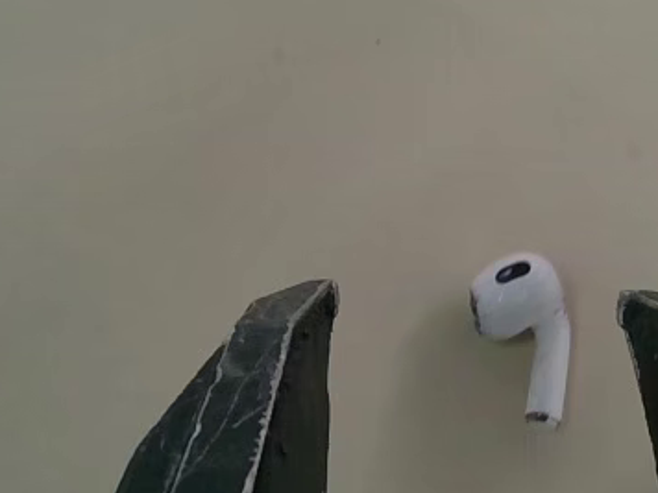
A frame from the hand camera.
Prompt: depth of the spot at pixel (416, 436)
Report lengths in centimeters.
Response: 10.0 cm

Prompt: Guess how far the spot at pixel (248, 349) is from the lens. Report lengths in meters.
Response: 0.075 m

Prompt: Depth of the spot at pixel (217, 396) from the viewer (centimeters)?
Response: 7.0 cm

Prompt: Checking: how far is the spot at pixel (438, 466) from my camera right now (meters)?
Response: 0.095 m

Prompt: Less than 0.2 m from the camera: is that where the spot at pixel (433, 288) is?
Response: yes

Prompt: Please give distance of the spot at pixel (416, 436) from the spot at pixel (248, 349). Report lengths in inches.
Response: 1.4 in

